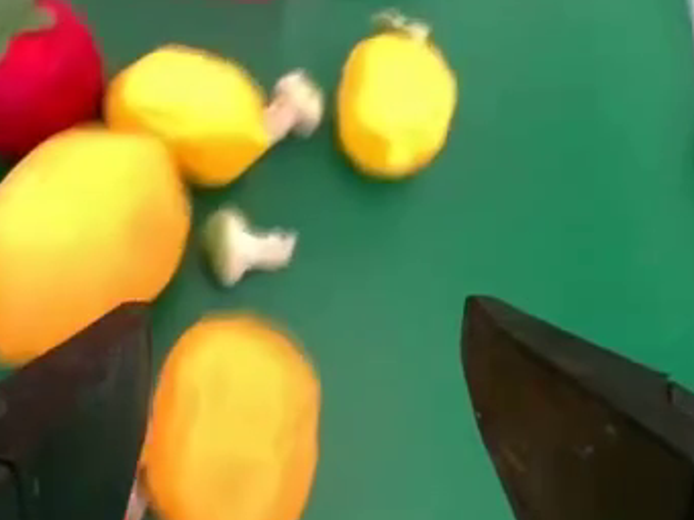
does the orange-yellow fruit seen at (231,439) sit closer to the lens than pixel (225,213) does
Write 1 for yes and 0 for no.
1
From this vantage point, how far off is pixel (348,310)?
28.9 cm
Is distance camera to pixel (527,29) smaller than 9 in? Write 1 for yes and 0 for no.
0
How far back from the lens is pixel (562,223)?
33.3 cm
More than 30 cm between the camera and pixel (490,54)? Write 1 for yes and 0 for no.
1
